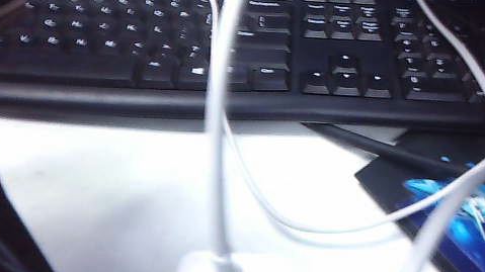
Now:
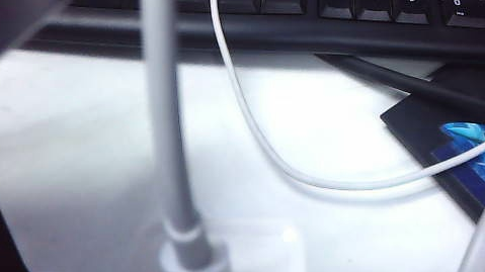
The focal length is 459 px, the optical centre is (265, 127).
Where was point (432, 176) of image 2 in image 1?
[395, 222]
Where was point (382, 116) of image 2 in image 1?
[356, 175]
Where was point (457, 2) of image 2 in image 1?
[414, 79]
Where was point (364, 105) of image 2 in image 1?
[341, 165]
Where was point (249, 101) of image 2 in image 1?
[244, 163]
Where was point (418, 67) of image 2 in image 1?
[385, 133]
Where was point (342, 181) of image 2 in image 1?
[323, 230]
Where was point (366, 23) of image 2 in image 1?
[339, 98]
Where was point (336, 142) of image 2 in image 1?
[318, 196]
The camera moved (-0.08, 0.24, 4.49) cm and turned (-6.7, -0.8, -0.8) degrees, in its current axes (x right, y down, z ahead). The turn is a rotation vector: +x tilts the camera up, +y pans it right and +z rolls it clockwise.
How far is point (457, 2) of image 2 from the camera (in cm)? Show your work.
Match in image 1: (414, 79)
Lens distortion: small
With the camera's turn undone = (414, 79) rotated by (6.7, 0.8, 0.8) degrees = (425, 26)
Shift in x = 425 - 457 = -32 px
Pixels from centre = 425 - 265 = 160 px
Depth = (focal length × move right - pixels from centre × move ahead) / shift = (459 × (-0.08) - 160 × 4.49) / (-32) = (-36.72 - 718.4) / (-32) = -755.12 / (-32) = 23.6 cm
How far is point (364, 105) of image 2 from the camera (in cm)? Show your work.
Match in image 1: (341, 165)
Lens distortion: small
With the camera's turn undone = (341, 165) rotated by (6.7, 0.8, 0.8) degrees = (347, 112)
Shift in x = 347 - 364 = -17 px
Pixels from centre = 347 - 265 = 82 px
Depth = (focal length × move right - pixels from centre × move ahead) / shift = (459 × (-0.08) - 82 × 4.49) / (-17) = (-36.72 - 368.18) / (-17) = -404.9 / (-17) = 23.8 cm
